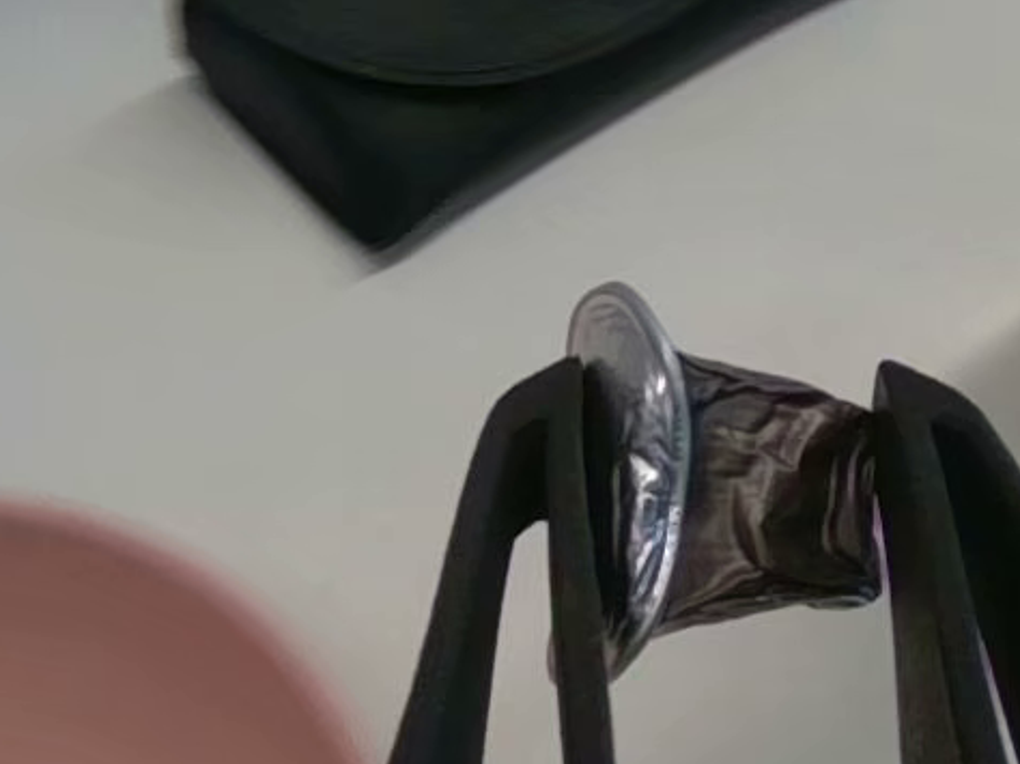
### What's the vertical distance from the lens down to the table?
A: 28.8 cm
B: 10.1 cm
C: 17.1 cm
A

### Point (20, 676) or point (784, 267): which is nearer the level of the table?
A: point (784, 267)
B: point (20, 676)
A

